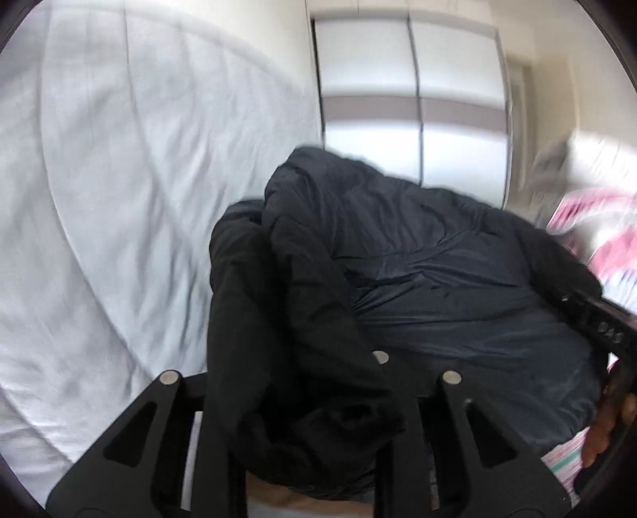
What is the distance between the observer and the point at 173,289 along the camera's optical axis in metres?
0.312

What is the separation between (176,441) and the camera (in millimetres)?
46

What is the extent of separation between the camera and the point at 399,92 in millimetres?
1737

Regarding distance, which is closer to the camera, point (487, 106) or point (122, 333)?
point (122, 333)

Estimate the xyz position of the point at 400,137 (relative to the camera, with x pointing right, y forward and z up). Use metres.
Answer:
(0.794, 1.932, 1.056)

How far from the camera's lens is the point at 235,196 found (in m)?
0.509

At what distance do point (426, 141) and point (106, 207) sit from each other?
2295mm

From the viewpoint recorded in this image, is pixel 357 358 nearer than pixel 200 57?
Yes

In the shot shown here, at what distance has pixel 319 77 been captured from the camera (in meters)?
1.830

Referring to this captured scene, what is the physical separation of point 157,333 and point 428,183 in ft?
7.589

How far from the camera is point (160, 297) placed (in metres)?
0.288

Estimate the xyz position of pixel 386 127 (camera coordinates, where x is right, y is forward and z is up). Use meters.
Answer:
(0.670, 1.926, 1.139)

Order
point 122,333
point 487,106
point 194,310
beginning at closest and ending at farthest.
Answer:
point 122,333, point 194,310, point 487,106

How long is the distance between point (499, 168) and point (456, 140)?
0.538 metres

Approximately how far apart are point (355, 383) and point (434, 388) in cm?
2.8

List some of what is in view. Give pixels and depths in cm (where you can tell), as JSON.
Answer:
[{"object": "black puffer jacket", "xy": [418, 279]}, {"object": "wardrobe", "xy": [414, 100], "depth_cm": 173.0}, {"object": "bunched black jacket", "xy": [398, 271]}, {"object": "white bedsheet", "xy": [120, 199], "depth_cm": 23.9}]

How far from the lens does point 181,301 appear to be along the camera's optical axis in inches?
12.69

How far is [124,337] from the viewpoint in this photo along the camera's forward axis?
0.717ft
